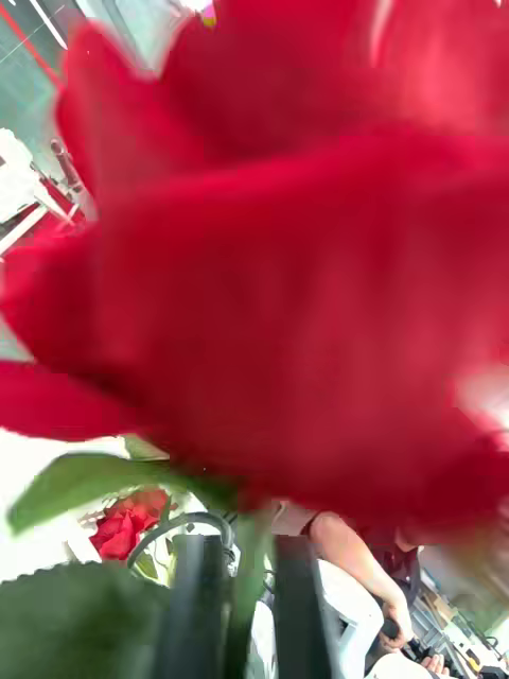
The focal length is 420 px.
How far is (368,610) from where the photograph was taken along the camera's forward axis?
0.856 feet

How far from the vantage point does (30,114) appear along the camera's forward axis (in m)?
5.443

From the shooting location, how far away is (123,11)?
4380 millimetres

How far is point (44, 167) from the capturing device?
5.606 meters

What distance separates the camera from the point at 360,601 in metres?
0.267

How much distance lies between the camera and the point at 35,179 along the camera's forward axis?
487.8 centimetres

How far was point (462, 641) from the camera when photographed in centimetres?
337.8

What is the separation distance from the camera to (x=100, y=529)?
0.620m

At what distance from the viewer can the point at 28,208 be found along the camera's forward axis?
476.0cm
